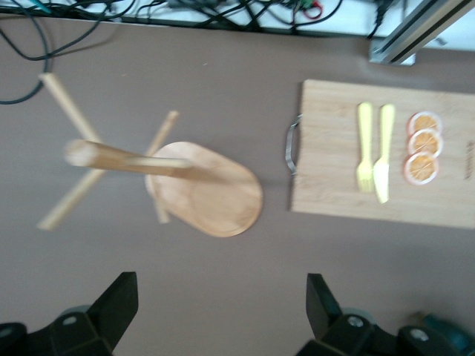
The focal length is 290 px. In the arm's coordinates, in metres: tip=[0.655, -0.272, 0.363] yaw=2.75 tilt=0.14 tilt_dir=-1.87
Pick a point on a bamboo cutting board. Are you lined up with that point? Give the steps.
Bamboo cutting board: pixel (325, 185)
Spot straight below the gripper: (237, 225)
Gap right in the image ~ 0.158 m
Gap up in the image ~ 0.067 m
Image right, in the arm's axes = (cos(yaw), sin(yaw)) = (cos(2.75), sin(2.75)) = (-0.924, 0.382)
Image up, in the arm's axes = (-sin(yaw), cos(yaw)) = (-0.382, -0.924)
Move = gap right * image right + gap up * image up = 0.158 * (-0.924, 0.382) + 0.067 * (-0.382, -0.924) = (-0.172, -0.002) m
Goal = tip + move = (0.655, -0.272) + (-0.172, -0.002) = (0.483, -0.274) m
Length of the move = sqrt((-0.172)**2 + (-0.002)**2) = 0.172 m
Lined up (within 0.02 m)? 0.172 >= 0.02, so no
